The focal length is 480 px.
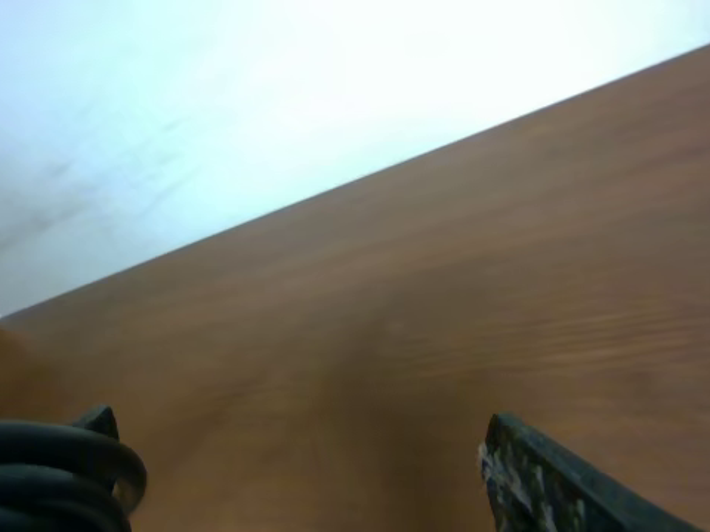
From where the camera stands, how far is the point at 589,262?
12.18 inches

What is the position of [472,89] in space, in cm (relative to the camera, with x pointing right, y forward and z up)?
(9.9, 42.1, 15.1)

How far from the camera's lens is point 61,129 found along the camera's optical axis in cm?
50.2

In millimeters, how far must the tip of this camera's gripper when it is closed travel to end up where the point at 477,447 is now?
202

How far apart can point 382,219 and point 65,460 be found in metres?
0.388

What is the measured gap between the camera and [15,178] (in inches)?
22.46

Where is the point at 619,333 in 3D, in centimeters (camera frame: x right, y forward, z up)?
(14.1, 27.2, -3.6)

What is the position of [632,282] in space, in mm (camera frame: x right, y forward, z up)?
(155, 286, -10)

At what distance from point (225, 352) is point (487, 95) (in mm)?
327

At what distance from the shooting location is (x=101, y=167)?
0.539 meters

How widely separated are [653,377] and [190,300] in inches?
17.21

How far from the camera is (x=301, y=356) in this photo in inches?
15.17

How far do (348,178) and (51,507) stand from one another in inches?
18.31

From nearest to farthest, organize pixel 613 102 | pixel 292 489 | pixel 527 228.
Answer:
pixel 292 489 < pixel 527 228 < pixel 613 102

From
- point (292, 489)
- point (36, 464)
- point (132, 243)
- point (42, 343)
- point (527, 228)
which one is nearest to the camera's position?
point (36, 464)

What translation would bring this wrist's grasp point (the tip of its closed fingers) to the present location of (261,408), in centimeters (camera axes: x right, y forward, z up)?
(-6.4, 27.6, -7.7)

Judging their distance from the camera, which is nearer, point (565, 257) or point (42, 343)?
point (565, 257)

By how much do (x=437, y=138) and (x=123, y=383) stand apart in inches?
16.22

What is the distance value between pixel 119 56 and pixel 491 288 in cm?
39.1

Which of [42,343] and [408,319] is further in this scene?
[42,343]

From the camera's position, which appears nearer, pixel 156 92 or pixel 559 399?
pixel 559 399

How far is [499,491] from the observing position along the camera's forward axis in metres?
0.093

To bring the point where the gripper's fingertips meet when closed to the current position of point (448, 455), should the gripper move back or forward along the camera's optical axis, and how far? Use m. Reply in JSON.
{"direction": "forward", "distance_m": 0.180}

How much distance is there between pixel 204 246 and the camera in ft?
1.973

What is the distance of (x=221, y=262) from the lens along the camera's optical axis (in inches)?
21.73

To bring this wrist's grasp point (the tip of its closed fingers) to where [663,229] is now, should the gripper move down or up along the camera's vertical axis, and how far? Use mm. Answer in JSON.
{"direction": "up", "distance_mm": 56}

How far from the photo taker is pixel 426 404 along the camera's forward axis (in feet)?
0.993
